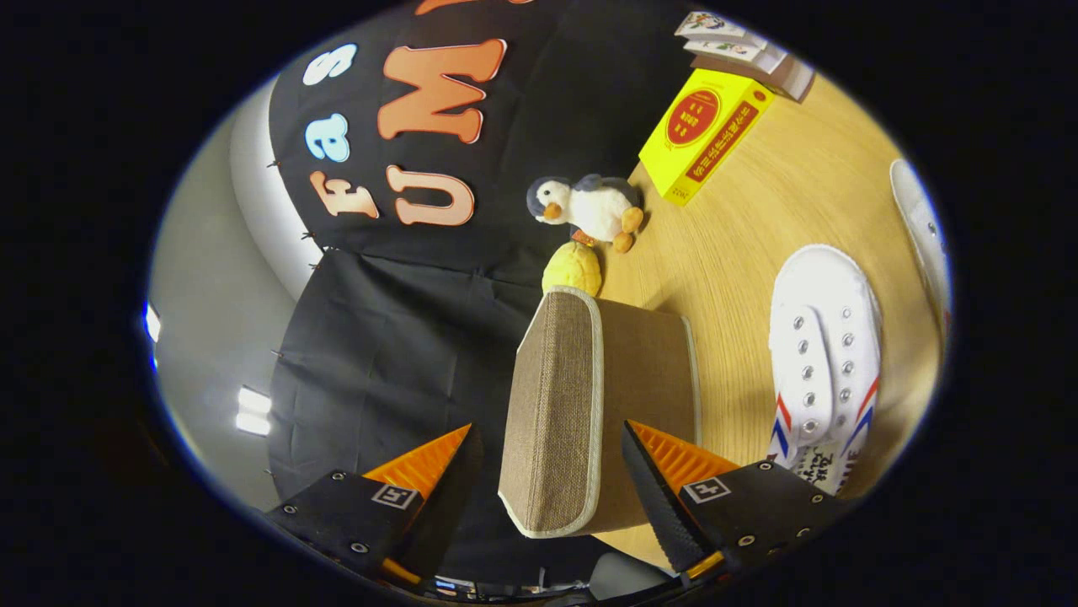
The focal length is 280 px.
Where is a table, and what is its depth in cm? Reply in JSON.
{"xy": [758, 228], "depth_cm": 21.1}
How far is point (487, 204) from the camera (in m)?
0.839
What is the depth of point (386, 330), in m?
1.077
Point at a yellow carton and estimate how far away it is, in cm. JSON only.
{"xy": [703, 134], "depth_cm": 24.2}
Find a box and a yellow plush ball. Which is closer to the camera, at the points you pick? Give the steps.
Box: pixel (581, 405), depth: about 21.4 cm
Yellow plush ball: pixel (573, 268), depth: about 57.3 cm
Comparison: 21.4 < 57.3
Closer to the camera: box
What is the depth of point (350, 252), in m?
1.195
